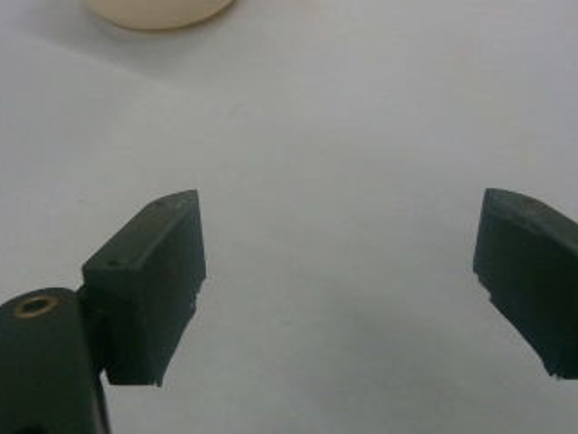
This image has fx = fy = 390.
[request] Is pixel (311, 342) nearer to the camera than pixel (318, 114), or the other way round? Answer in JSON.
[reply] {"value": "pixel (311, 342)"}
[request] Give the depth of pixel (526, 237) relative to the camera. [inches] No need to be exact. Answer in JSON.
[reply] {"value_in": 3}
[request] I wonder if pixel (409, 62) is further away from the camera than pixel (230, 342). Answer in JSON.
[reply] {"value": true}
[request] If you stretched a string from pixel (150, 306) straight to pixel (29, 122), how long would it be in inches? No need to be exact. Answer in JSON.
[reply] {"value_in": 7}
